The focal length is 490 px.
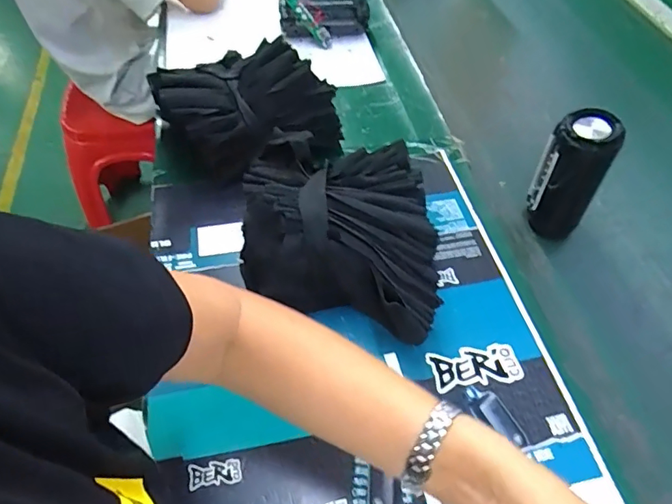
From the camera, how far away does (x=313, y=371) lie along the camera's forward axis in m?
0.334

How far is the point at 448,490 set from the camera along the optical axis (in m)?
0.301

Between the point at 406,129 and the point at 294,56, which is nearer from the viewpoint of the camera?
the point at 294,56

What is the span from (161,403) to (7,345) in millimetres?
267

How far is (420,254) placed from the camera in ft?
1.428

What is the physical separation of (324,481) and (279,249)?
0.652 ft

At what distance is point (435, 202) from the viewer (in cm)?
58.1

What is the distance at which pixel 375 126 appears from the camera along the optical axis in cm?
67.0

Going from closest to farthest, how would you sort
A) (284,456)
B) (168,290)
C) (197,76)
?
(168,290)
(284,456)
(197,76)

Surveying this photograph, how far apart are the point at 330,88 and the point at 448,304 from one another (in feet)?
0.914

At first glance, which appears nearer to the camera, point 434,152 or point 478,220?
point 478,220

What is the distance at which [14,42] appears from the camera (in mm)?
1433

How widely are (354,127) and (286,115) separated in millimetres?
137

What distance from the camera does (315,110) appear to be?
566mm

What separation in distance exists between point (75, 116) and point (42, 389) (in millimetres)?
988

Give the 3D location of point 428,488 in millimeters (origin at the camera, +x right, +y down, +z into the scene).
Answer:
(58, 148, 306)

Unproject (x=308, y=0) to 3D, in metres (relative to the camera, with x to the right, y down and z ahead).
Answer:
(-0.041, -0.368, 0.716)

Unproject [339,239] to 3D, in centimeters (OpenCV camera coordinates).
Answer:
(0.3, -1.1, 42.6)

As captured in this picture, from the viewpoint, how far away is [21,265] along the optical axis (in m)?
0.214

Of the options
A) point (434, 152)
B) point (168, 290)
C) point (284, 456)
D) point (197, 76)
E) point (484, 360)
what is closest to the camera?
point (168, 290)

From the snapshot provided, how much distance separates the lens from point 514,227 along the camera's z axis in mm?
572

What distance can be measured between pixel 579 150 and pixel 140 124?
2.896 feet

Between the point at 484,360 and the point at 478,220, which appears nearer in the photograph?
the point at 484,360
